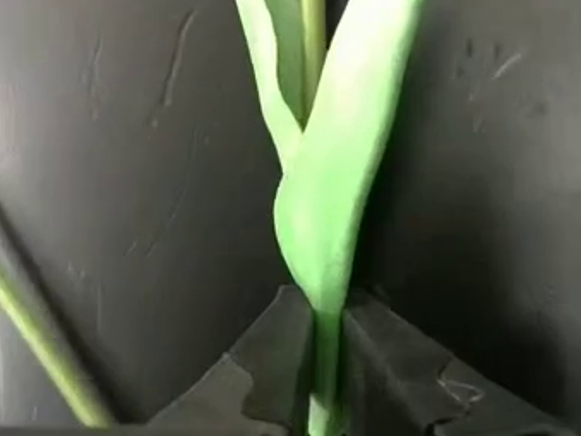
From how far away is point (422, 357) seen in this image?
75 millimetres

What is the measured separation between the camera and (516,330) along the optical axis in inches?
3.89

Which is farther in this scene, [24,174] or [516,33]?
[24,174]

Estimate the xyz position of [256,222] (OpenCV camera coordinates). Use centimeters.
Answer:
(-0.7, 0.1, 11.2)

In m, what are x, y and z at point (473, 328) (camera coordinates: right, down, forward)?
(0.033, 0.020, 0.101)

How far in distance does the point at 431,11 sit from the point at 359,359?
0.064 m

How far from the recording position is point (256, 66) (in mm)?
102

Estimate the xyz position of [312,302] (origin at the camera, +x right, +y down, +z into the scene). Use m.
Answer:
(0.004, 0.015, 0.096)

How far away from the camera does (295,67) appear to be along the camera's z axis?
10.2cm

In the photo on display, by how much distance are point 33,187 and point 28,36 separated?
0.036 meters

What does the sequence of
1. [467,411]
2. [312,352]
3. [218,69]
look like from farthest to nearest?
[218,69] → [312,352] → [467,411]

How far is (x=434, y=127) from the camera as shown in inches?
4.04

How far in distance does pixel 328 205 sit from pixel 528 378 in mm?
46

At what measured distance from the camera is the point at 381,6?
9.1 cm

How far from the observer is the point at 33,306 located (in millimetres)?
126

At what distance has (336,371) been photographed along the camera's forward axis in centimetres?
9.5

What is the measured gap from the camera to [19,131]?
0.419 feet

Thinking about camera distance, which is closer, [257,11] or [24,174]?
[257,11]

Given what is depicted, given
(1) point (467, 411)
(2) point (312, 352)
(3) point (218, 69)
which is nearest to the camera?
(1) point (467, 411)

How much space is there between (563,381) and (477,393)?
0.135 ft

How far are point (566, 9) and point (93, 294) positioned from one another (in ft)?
0.356

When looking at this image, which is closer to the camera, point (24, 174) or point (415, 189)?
point (415, 189)

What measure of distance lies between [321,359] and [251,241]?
2.9cm
